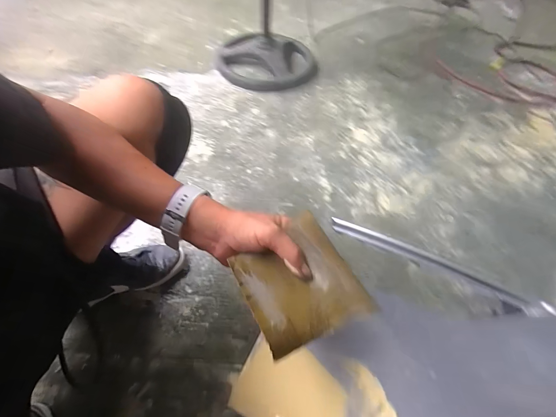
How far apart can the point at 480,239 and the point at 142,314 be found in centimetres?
91.2

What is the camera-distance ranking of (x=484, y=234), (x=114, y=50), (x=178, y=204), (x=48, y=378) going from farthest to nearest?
(x=114, y=50)
(x=484, y=234)
(x=48, y=378)
(x=178, y=204)

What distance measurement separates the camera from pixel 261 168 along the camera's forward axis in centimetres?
91.6

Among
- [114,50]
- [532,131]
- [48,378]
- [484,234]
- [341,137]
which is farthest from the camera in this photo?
[114,50]

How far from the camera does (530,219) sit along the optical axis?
855 mm

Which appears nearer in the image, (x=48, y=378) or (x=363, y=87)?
(x=48, y=378)

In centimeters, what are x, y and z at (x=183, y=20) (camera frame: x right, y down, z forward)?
(-47.6, -94.5, 144.8)

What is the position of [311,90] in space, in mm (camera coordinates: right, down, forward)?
(139, -484, 1184)

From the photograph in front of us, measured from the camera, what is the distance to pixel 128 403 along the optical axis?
21.66 inches

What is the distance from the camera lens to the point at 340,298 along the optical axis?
29.9cm

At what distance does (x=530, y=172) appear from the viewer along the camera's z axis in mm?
989

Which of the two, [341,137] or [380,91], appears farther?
[380,91]

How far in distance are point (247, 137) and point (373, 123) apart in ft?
1.578

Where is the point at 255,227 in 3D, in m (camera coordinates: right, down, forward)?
(-0.024, 0.021, 0.308)

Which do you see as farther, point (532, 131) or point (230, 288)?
point (532, 131)

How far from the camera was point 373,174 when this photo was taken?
0.930 meters

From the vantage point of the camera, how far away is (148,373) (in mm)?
580

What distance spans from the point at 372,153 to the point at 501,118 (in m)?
0.593

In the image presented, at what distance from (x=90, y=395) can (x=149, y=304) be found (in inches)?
7.37

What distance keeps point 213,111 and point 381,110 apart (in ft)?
2.126

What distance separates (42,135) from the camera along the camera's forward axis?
0.294m

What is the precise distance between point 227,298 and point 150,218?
0.389 m

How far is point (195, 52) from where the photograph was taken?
124.9 cm
